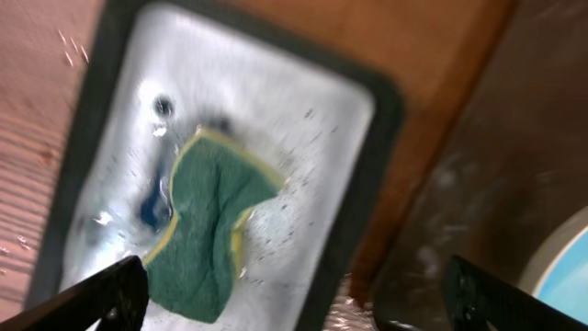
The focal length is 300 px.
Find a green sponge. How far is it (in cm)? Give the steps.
Location: (221, 180)
Endpoints: (165, 307), (240, 149)
Size in the image = sqrt((240 - 165)^2 + (307 - 149)^2) = 175 px
Real size ≈ 11.6 cm
Distance = focal length * real size / size in the image = 300 * 11.6 / 175 = 19.9 cm
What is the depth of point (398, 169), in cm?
25.0
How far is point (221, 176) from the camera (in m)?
0.188
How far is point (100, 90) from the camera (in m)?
0.189
